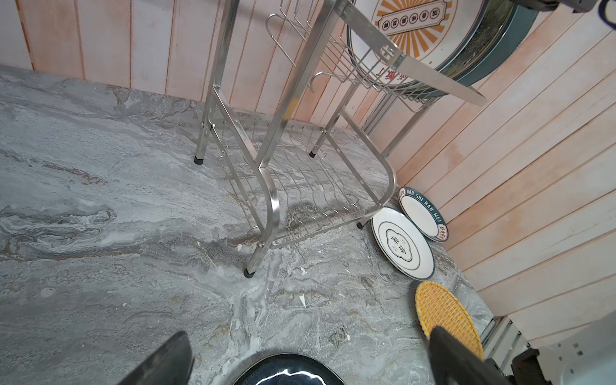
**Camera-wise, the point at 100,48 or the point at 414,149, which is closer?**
point at 100,48

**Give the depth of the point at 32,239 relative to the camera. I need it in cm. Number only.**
27.1

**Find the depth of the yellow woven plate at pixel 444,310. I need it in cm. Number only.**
52.0

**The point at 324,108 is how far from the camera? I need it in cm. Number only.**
82.4

